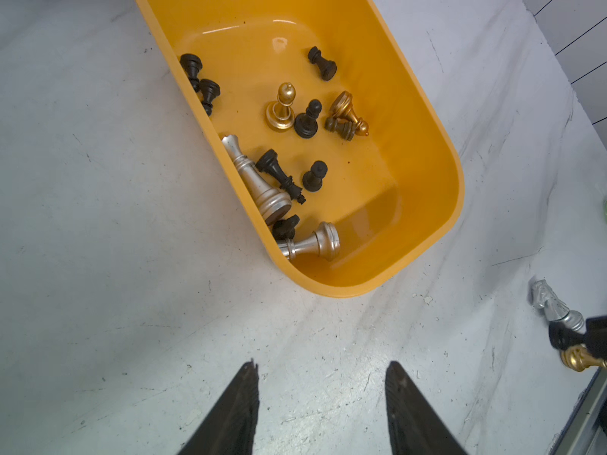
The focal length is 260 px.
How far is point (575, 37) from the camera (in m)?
0.443
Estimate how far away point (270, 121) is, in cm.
20.7
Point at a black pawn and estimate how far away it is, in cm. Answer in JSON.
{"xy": [304, 124], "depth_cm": 21.3}
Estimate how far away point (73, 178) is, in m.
0.163
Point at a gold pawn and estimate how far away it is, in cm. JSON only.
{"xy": [279, 112], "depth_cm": 20.4}
